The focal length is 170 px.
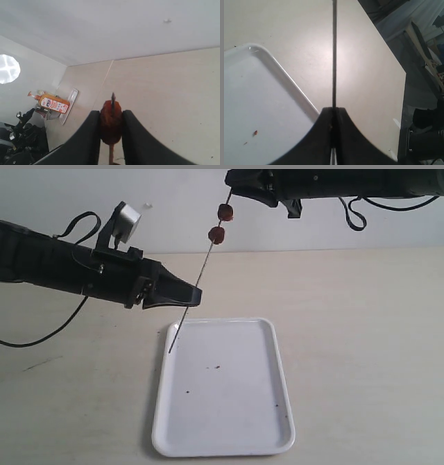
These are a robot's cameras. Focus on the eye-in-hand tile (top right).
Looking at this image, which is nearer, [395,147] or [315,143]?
[315,143]

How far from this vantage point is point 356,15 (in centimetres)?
68.4

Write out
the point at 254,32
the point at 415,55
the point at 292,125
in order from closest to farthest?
the point at 292,125
the point at 254,32
the point at 415,55

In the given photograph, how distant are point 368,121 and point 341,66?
0.512 ft

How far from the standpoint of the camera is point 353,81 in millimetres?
461

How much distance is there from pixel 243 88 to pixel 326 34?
0.912 ft

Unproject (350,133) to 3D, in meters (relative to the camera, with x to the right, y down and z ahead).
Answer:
(0.008, 0.029, 0.082)

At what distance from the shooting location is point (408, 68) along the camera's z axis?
2000mm

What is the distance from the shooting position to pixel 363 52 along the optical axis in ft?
1.922

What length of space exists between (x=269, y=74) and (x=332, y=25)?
0.289 meters

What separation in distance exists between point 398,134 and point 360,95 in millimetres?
188

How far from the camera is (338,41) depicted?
0.490m

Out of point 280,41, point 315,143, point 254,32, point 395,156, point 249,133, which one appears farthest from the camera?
point 395,156

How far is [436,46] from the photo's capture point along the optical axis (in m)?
1.972

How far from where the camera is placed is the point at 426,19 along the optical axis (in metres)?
1.939

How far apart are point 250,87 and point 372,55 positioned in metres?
0.479

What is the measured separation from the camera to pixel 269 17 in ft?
1.103

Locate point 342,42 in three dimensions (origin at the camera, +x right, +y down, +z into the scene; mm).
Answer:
(28, -98, 510)

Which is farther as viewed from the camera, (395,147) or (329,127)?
(395,147)

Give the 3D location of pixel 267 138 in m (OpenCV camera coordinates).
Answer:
(-0.091, 0.088, 0.236)

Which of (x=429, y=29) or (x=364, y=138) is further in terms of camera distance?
(x=429, y=29)

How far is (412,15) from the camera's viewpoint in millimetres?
1880

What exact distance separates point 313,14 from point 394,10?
1733mm
